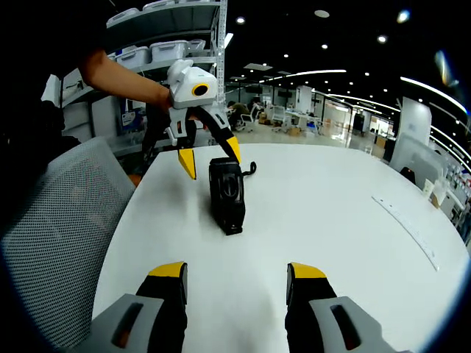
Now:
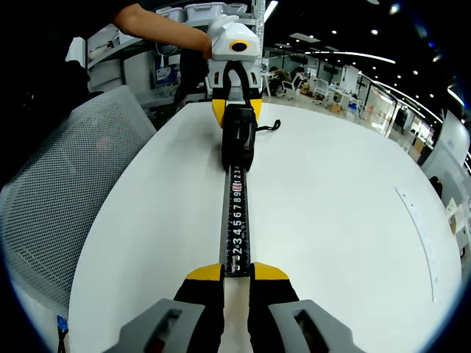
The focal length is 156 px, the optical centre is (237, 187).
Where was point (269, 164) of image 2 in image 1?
[257, 207]
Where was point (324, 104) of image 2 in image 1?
[283, 129]
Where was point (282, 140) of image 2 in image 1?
[262, 181]
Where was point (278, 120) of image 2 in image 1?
[253, 163]
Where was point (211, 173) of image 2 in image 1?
[206, 228]
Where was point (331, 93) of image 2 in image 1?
[288, 117]
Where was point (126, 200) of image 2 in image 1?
[125, 266]
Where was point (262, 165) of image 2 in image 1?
[251, 208]
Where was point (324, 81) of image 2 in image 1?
[280, 107]
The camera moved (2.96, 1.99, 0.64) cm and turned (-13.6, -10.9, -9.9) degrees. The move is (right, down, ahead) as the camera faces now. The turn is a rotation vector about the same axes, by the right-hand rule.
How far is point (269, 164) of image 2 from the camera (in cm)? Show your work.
In image 1: (257, 207)
Lens distortion: small
Corrected for the turn = (257, 207) rotated by (13.6, 10.9, 9.9) degrees = (287, 176)
Shift in x = 287 - 269 = 18 px
Pixels from centre = 287 - 237 = 50 px
Depth = (focal length · move right - pixels from centre · move ahead) / shift = (156 · 2.96 - 50 · 0.64) / 18 = (461.76 - 32) / 18 = 429.76 / 18 = 23.9 cm
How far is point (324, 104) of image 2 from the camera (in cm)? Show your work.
In image 1: (283, 129)
Lens distortion: too large to triangulate
Estimated depth ≈ 324.6 cm
